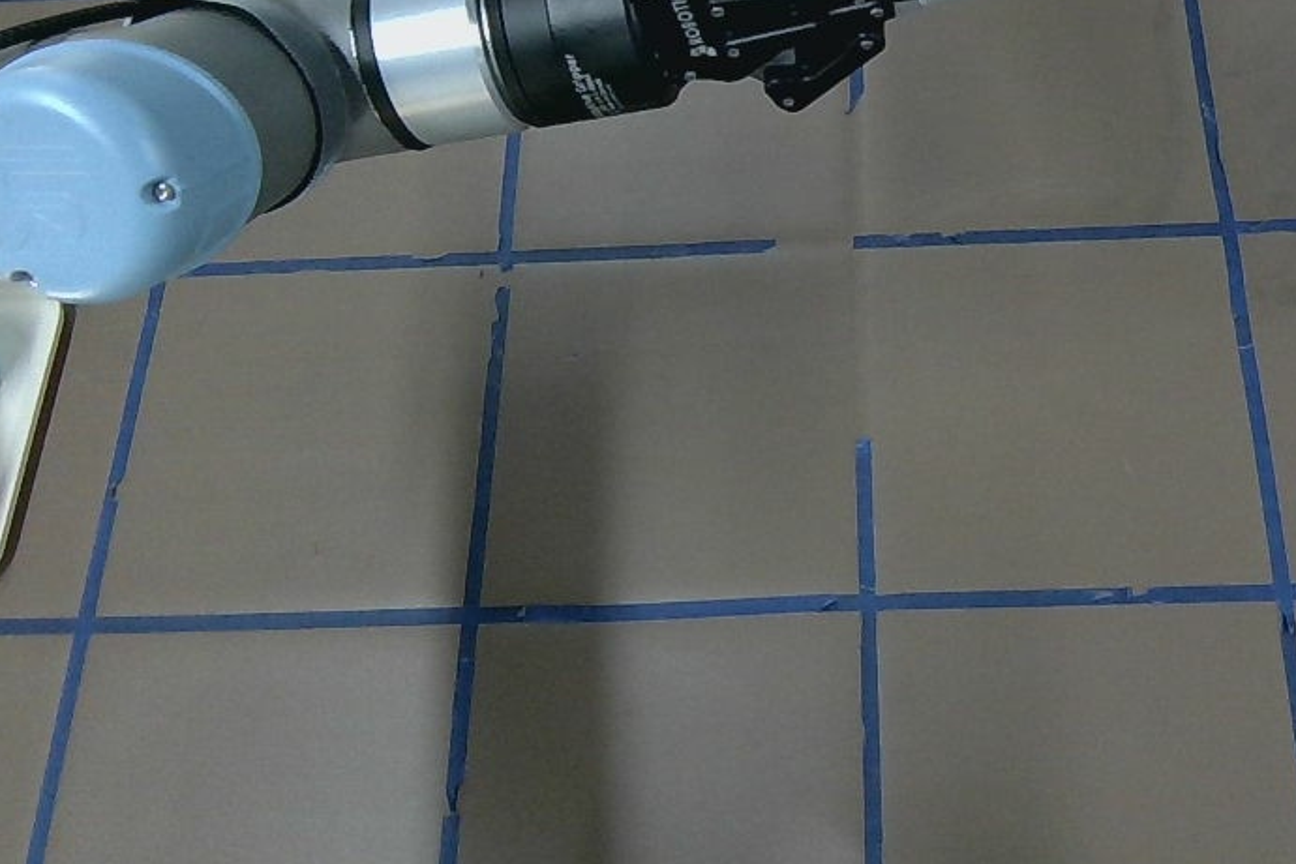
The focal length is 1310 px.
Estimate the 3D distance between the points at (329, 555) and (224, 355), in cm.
16.3
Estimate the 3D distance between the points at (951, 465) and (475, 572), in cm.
30.0
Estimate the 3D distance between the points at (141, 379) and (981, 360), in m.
0.556
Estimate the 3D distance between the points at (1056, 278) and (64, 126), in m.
0.616
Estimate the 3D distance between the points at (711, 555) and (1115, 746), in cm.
25.9
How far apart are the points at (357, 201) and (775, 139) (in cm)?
29.4
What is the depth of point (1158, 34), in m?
0.941
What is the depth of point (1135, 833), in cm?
72.2
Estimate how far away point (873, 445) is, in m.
0.826
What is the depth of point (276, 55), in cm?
45.2
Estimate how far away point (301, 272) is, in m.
0.896
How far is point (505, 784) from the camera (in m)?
0.753
